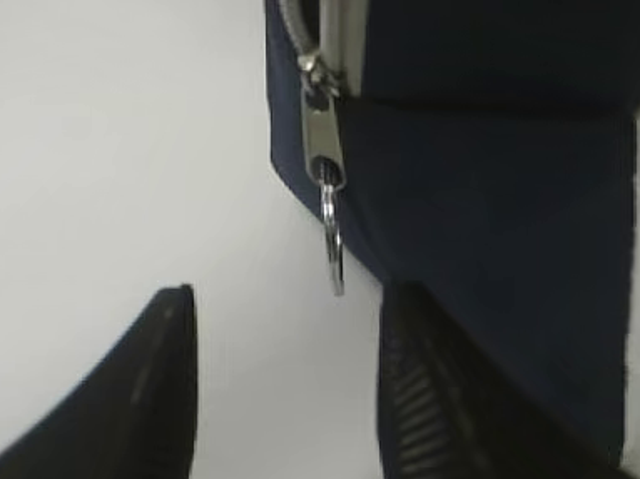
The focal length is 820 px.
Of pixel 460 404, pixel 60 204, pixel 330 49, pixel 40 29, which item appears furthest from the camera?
pixel 40 29

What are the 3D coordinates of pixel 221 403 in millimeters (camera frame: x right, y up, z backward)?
(-27, -44, -225)

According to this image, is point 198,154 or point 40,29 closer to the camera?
point 198,154

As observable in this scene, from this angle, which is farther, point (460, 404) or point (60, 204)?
point (60, 204)

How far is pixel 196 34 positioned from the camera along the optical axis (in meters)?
0.359

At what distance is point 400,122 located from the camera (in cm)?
16.0

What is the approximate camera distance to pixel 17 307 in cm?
25.9

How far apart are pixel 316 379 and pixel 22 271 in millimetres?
109

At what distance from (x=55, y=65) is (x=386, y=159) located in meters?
0.237

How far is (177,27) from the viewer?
36.5 centimetres

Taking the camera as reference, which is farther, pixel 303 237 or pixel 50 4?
pixel 50 4

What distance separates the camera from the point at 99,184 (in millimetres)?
296

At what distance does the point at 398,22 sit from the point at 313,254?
12.8cm

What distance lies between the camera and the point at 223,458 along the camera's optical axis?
0.214 meters

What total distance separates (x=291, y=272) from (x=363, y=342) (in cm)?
3.5

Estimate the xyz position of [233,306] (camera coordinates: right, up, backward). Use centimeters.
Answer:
(-2.6, -2.0, -24.8)

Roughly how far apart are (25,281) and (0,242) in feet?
0.077

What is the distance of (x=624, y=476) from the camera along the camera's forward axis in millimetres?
76

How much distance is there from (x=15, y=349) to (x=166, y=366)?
6.69 inches

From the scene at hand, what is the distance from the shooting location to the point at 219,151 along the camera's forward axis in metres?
0.300

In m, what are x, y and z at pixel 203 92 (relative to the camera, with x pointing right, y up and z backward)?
(-0.047, 0.060, -0.327)

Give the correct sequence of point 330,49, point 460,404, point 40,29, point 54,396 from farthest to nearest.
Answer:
point 40,29, point 54,396, point 330,49, point 460,404

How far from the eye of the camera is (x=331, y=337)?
0.235 m
